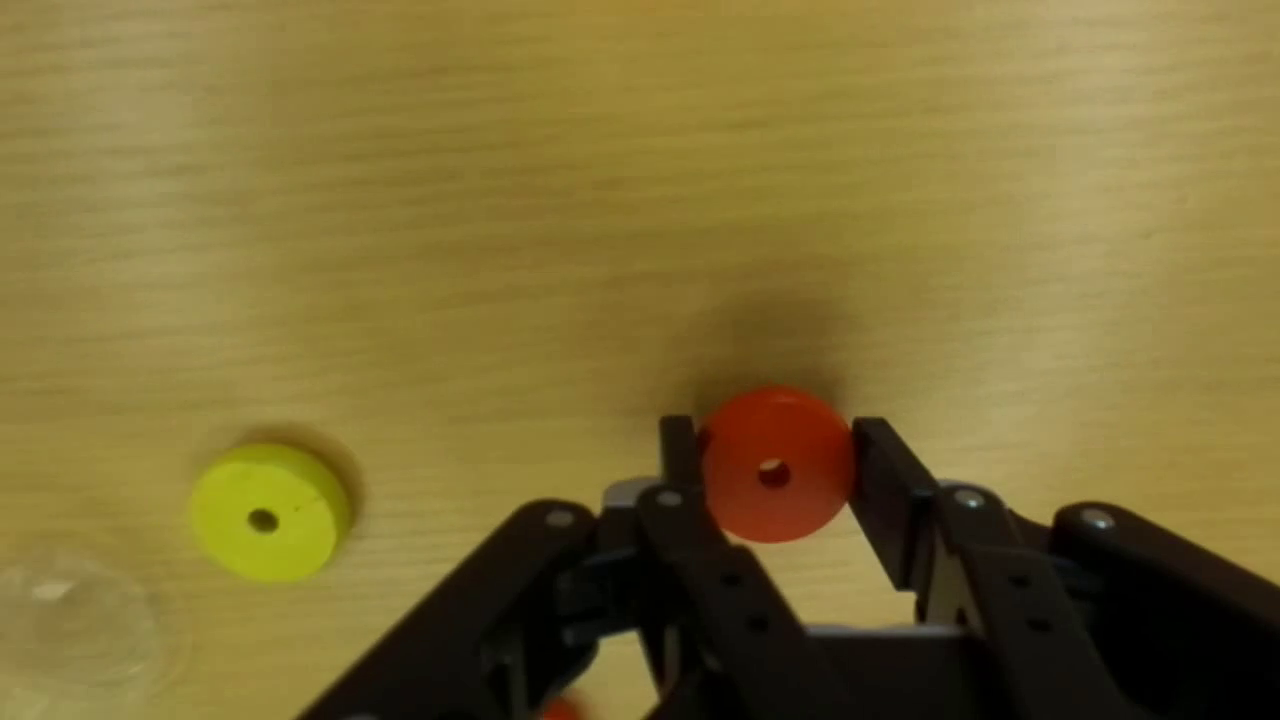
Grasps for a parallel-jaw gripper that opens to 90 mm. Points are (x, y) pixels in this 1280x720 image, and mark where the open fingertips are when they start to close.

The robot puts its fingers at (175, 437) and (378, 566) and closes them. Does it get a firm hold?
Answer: Yes

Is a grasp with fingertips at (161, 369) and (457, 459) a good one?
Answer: No

